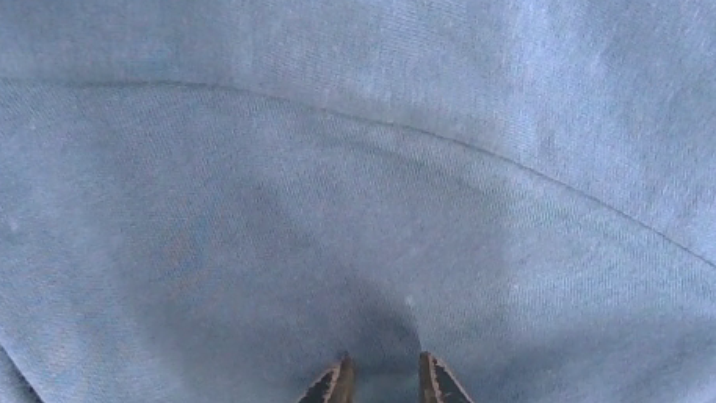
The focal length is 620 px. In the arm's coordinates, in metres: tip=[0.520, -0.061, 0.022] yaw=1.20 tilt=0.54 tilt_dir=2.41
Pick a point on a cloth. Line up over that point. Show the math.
Cloth: at (201, 156)
Going straight down, the gripper lands at: (379, 360)
Error right in the picture ≈ -0.036 m
Error up in the picture ≈ 0.054 m
Picture right, in the arm's axes = (cos(yaw), sin(yaw)) = (cos(1.20), sin(1.20)) = (0.362, 0.932)
Picture up, in the arm's axes = (-sin(yaw), cos(yaw)) = (-0.932, 0.362)
Move = error right · picture right + error up · picture up = -0.036 · (0.362, 0.932) + 0.054 · (-0.932, 0.362) = (-0.063, -0.014) m
Target = tip + move = (0.520, -0.061) + (-0.063, -0.014) = (0.457, -0.075) m
Distance to move = √((-0.063)² + (-0.014)²) = 0.065 m
Already lined up (within 0.02 m)? 0.065 ≥ 0.02, so no
